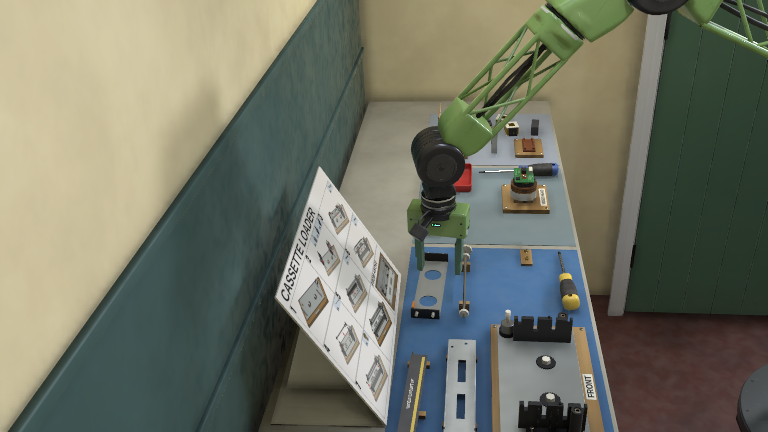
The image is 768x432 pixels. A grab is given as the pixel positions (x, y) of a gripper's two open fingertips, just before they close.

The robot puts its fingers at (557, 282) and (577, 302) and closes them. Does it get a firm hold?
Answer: No

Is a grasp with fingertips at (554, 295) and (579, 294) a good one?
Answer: Yes

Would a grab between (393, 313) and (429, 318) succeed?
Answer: No

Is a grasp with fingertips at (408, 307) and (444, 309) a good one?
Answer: No

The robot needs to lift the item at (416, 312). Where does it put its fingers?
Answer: [[406, 316], [442, 319]]

